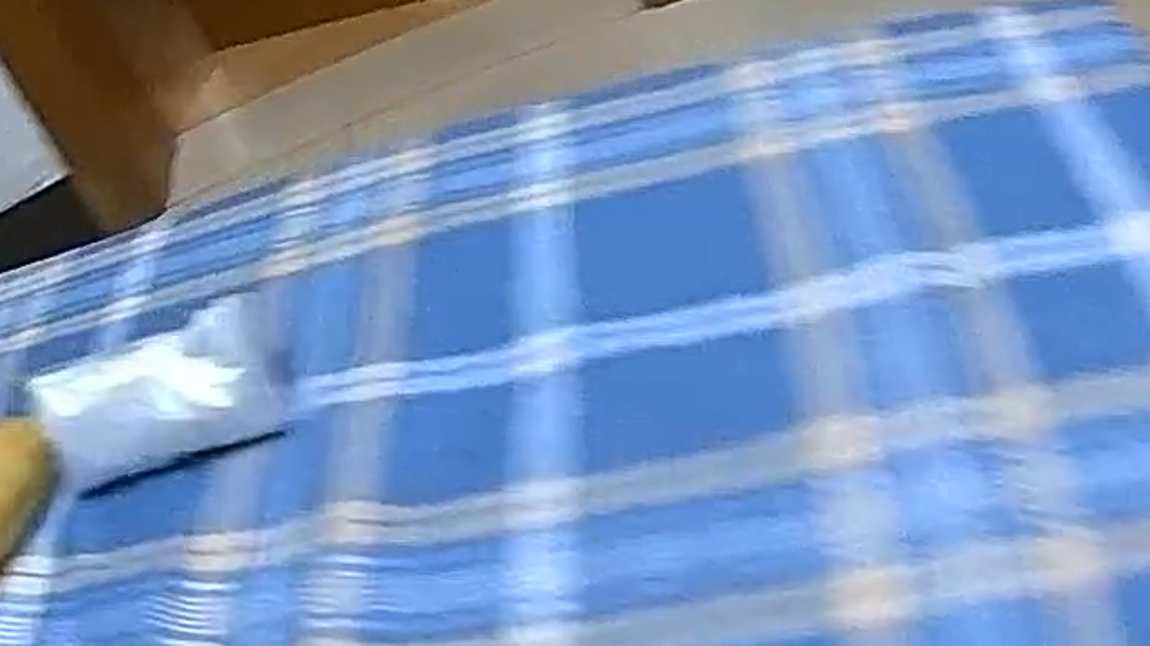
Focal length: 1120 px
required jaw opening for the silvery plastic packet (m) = 0.033
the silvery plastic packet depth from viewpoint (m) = 0.283
